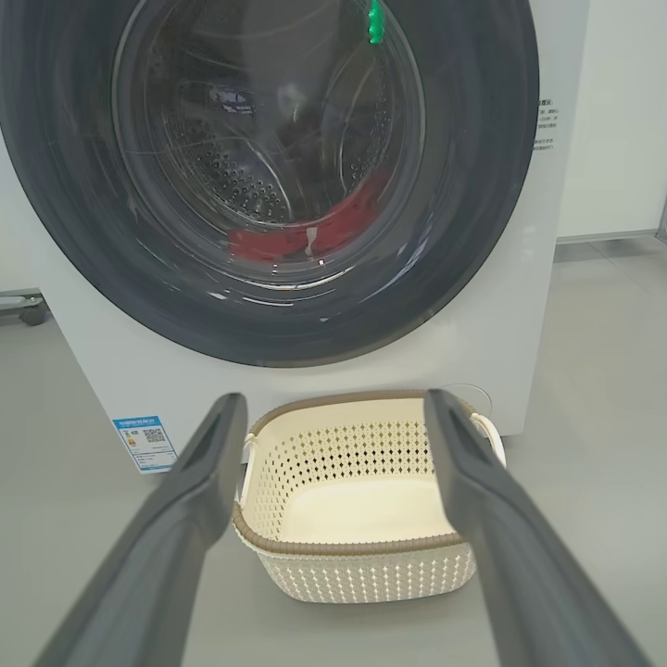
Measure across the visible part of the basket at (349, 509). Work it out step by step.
Physical span ≈ 23.3 cm
Opposite edges: (331, 396), (364, 602)
Span in the image = √((364 − 331)² + (602 − 396)²) = 209 px
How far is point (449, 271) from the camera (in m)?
0.446
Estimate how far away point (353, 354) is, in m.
0.509
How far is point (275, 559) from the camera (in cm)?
39.0
